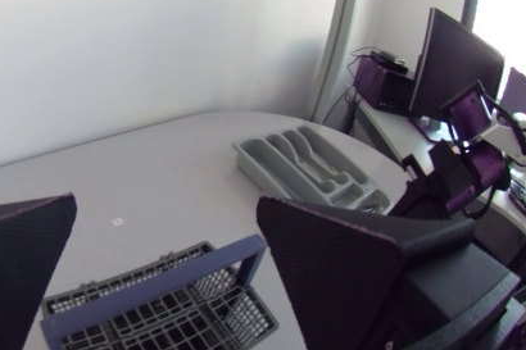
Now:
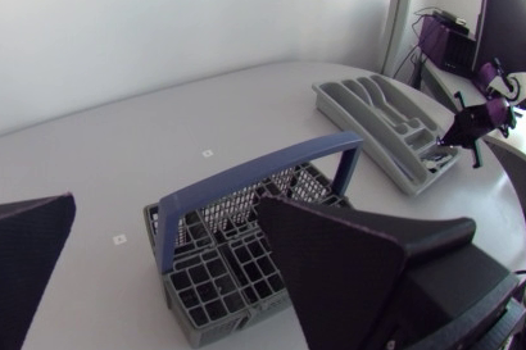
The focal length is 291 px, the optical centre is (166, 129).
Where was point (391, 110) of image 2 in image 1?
[318, 164]
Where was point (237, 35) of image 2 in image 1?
[159, 86]
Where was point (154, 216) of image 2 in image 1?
[51, 308]
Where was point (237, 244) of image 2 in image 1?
[132, 342]
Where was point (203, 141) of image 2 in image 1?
[114, 207]
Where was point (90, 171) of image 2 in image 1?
hidden
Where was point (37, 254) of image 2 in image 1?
on the gripper
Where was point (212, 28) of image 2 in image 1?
[131, 80]
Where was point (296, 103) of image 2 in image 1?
[216, 160]
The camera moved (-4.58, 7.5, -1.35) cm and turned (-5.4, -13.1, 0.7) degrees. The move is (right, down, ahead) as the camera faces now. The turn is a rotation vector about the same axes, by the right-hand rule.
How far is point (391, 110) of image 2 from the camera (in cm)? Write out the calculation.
Match in image 1: (318, 164)
Lens distortion: too large to triangulate
Estimated depth ≈ 58.8 cm
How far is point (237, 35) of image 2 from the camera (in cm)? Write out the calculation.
Match in image 1: (159, 86)
Lens distortion: too large to triangulate
Estimated depth ≈ 77.6 cm
